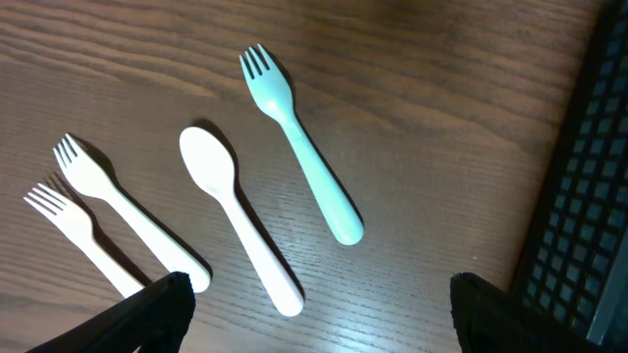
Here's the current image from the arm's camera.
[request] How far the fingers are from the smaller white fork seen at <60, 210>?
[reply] 25.3 centimetres
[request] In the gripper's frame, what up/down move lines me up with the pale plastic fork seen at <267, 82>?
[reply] up by 3.4 centimetres
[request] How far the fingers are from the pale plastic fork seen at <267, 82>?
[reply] 16.5 centimetres
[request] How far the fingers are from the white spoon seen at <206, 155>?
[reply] 16.5 centimetres
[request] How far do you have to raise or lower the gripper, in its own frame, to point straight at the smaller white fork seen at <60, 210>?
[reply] down by 6.0 centimetres
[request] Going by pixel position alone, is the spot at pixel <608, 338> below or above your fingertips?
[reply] below
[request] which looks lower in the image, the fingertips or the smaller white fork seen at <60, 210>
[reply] the fingertips
